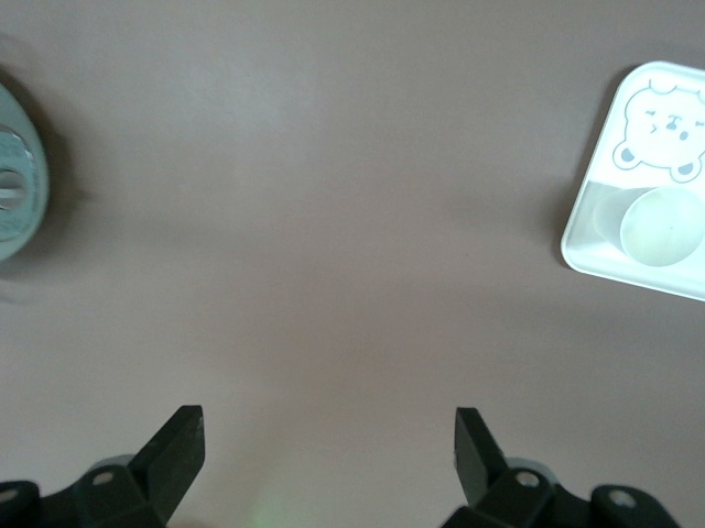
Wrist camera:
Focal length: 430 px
fingertips to the cup: 40.3 centimeters
